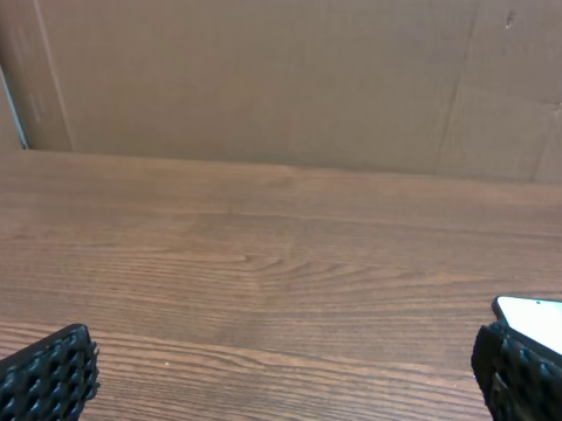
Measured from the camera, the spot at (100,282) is 369 millimetres away.
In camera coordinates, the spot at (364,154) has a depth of 613 millimetres.
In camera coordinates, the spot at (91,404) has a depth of 259 millimetres.
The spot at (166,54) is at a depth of 587 millimetres.
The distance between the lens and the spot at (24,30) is 611 millimetres.
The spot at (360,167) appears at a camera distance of 624 millimetres.
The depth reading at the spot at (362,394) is 270 millimetres.
